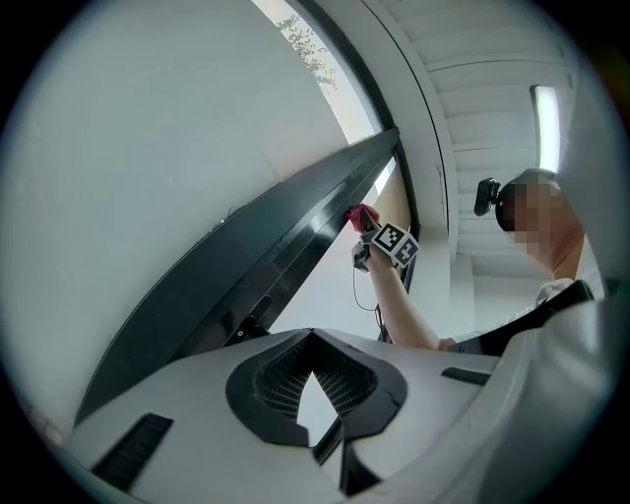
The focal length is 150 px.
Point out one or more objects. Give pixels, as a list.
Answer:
- distant cloth (355, 221)

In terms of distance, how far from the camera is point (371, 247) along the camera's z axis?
36.0 cm

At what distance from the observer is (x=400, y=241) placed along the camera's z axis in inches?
12.33

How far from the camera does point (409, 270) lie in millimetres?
910
